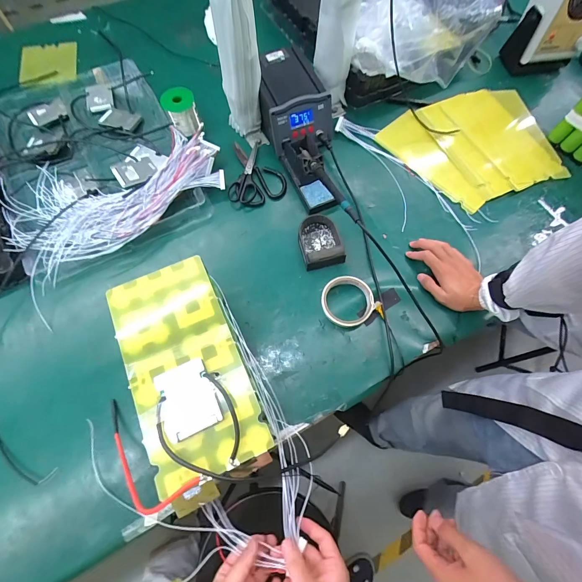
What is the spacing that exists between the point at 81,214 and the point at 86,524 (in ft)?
1.670

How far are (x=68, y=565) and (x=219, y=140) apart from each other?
76.4 cm

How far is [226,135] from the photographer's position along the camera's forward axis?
0.707 m

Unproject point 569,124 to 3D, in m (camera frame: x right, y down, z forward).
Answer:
(0.603, -0.361, 0.678)

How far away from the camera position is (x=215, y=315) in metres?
0.424

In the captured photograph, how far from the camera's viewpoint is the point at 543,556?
369 millimetres

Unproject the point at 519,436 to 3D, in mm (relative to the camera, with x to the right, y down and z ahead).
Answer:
(328, 208, 449)

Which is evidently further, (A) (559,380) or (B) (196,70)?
(B) (196,70)

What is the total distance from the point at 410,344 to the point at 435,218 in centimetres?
26.5

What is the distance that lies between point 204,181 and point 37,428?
510 millimetres

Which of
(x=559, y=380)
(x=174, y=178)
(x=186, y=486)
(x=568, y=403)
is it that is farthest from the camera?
(x=174, y=178)

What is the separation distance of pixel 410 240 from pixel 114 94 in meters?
0.795

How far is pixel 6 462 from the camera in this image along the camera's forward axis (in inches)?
18.57

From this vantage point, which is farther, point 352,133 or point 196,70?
point 196,70

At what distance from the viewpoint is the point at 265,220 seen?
64.8 cm

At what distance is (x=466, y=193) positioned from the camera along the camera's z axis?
659 millimetres

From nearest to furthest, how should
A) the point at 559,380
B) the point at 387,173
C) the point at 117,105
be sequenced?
the point at 559,380
the point at 387,173
the point at 117,105

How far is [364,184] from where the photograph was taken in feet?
2.183

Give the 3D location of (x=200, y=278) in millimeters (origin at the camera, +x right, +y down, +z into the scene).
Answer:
(-127, -17, 439)

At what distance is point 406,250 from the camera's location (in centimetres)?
61.3

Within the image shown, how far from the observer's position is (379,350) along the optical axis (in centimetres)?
53.9

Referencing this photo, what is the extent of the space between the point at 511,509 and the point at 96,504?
588 mm
